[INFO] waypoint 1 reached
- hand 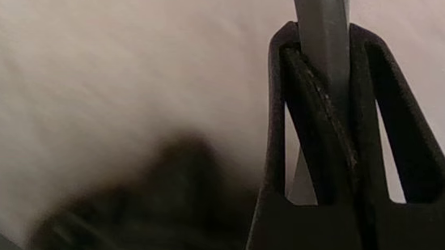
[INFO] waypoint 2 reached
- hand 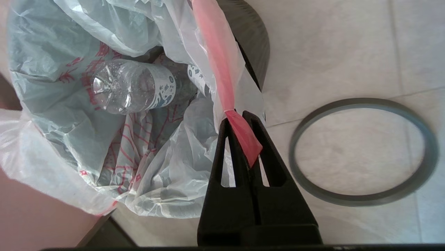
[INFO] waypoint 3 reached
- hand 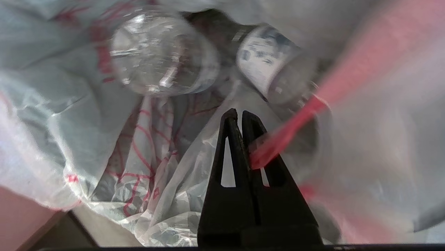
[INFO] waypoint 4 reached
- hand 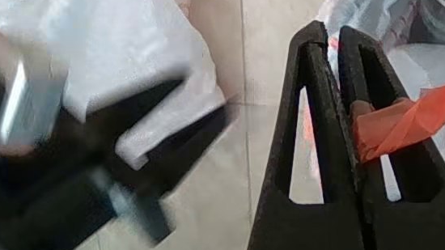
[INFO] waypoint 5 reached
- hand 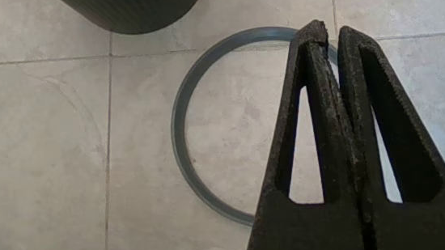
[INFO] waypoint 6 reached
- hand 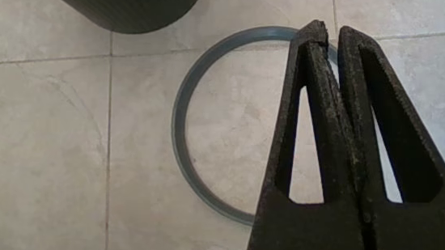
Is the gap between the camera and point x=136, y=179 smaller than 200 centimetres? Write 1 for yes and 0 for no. 1
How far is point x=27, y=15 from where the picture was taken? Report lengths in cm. 72.7 centimetres
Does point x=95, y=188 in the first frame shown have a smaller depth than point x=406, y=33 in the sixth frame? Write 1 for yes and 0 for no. 0
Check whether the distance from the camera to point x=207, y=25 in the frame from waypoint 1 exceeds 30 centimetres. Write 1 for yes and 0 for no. 1
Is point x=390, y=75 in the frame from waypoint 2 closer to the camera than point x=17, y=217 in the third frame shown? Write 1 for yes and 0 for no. 1
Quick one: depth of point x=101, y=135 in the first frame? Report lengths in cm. 72.9 centimetres
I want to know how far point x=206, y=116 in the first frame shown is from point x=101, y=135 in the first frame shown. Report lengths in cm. 15.4 centimetres
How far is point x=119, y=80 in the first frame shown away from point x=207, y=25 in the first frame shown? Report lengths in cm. 14.4 centimetres
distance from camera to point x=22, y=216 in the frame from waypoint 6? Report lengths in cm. 68.7 centimetres
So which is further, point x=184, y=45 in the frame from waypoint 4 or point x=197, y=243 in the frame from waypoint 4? Point x=197, y=243 in the frame from waypoint 4
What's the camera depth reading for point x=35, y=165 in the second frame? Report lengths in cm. 52.6 centimetres
